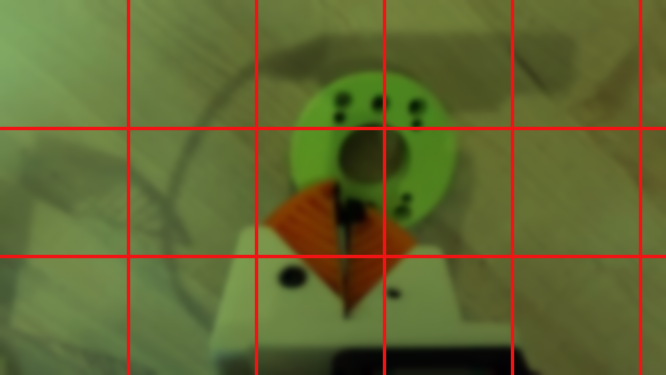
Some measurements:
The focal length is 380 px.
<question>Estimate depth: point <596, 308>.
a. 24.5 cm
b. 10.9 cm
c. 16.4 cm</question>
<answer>a. 24.5 cm</answer>
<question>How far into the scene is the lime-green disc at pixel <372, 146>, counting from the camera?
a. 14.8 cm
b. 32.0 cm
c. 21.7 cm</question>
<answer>c. 21.7 cm</answer>
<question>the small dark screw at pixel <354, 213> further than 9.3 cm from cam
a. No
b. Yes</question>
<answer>b. Yes</answer>
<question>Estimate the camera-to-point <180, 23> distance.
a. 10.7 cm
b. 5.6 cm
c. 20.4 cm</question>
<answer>c. 20.4 cm</answer>
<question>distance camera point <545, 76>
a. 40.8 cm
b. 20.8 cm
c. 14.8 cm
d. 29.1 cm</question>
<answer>b. 20.8 cm</answer>
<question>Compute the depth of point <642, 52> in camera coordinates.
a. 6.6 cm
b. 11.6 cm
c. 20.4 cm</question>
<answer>c. 20.4 cm</answer>
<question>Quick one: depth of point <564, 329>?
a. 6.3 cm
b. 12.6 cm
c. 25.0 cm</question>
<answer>c. 25.0 cm</answer>
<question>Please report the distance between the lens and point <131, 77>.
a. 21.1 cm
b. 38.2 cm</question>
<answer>a. 21.1 cm</answer>
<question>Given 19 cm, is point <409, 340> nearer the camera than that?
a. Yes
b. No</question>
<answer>a. Yes</answer>
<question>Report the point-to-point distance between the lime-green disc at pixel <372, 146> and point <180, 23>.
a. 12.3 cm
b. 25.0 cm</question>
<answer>a. 12.3 cm</answer>
